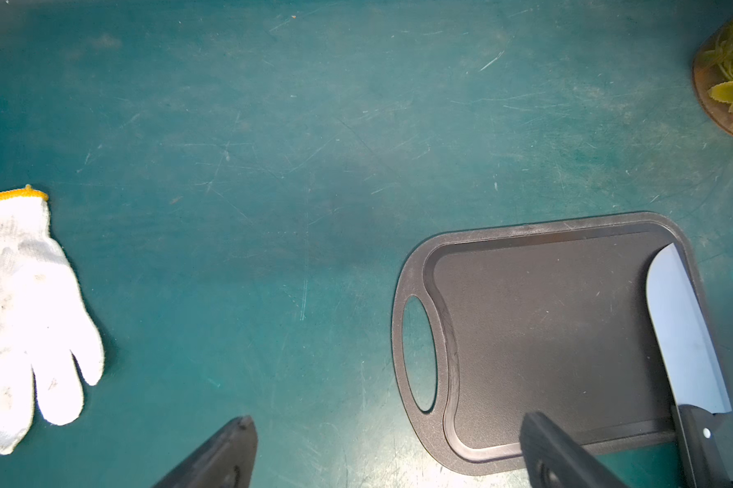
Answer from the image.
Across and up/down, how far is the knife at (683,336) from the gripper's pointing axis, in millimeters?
In the gripper's frame, pointing the fingers straight at the knife at (683,336) calls for a shift of 284 millimeters to the right and 97 millimeters down.

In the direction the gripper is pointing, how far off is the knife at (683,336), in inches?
5.6 inches.

